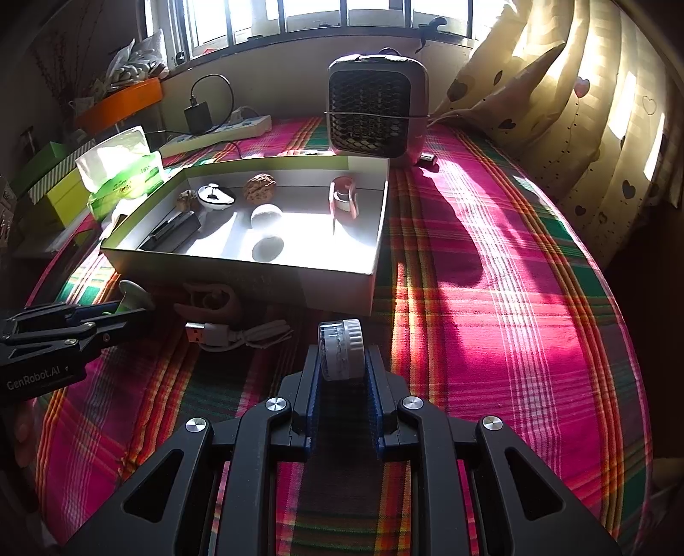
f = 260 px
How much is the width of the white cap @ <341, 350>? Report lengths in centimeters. 1.8 centimeters
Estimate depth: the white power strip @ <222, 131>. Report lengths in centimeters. 39.7 centimeters
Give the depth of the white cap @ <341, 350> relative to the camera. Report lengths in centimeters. 10.6 centimeters
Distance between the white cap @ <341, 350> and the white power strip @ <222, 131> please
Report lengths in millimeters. 486 millimeters
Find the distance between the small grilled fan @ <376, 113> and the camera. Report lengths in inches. 8.9 inches
